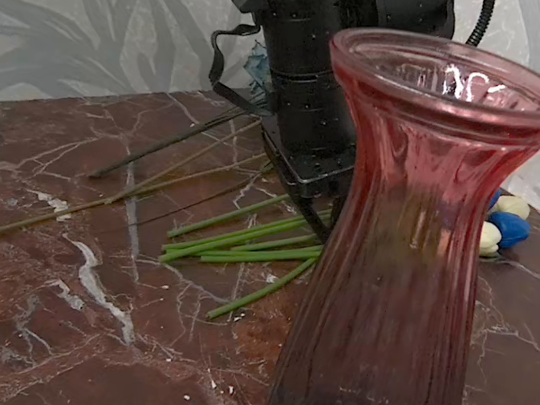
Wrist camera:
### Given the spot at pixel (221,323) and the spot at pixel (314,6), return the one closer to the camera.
the spot at pixel (314,6)

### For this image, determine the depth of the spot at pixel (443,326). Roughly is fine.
226 millimetres

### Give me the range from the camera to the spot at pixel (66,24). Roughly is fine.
726 millimetres

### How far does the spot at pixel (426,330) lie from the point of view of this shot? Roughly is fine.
224 millimetres

